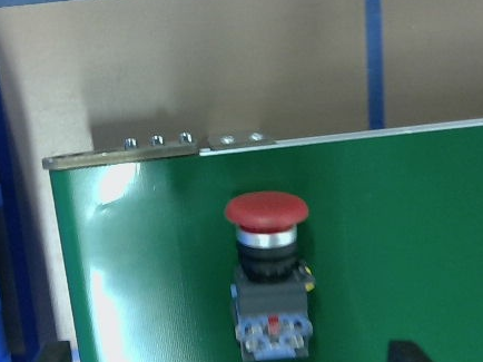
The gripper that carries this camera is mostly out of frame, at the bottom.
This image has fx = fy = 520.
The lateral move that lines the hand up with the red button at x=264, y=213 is 0.021 meters to the right.
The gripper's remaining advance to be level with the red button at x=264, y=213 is 0.096 meters.
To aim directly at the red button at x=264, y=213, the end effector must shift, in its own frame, up.
